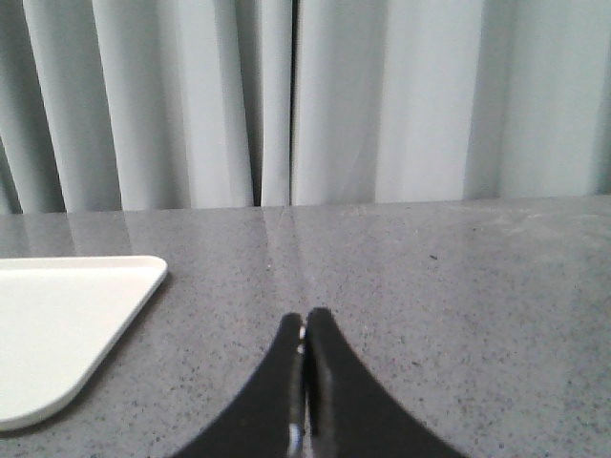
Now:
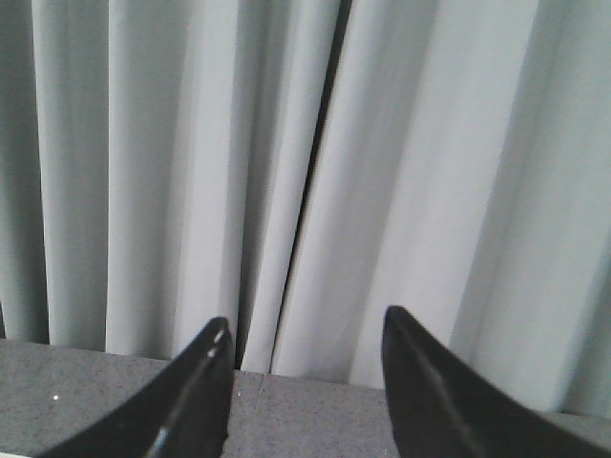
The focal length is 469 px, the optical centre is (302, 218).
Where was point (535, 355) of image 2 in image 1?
[562, 140]
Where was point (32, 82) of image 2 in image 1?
out of view
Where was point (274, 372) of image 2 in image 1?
[294, 203]
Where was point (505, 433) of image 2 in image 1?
on the gripper
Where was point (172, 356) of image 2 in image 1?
[191, 210]
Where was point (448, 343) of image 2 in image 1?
[468, 136]
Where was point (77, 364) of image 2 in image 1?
[96, 217]
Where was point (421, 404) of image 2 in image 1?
on the gripper
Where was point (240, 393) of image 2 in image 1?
[261, 216]
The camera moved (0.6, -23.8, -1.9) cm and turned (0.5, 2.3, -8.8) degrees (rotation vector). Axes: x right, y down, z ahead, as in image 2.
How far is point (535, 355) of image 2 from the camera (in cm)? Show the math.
Same point in image 1: (562, 140)
Lens distortion: small
With the camera's turn undone = (562, 140) rotated by (-0.5, -2.3, 8.8) degrees = (546, 184)
Shift in y = 184 - 355 = -171 px
Pixels from centre = 184 - 218 = -34 px
Depth = (focal length · move down - pixels from centre · move ahead) / shift = (469 · (-23.8) - (-34) · (-1.9)) / (-171) = (-11162.2 - 64.6) / (-171) = -11226.8 / (-171) = 65.7 cm
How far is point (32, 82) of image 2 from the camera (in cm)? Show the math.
Same point in image 1: out of view, so can't triangulate
Depth by eye ≈ 60.9 cm
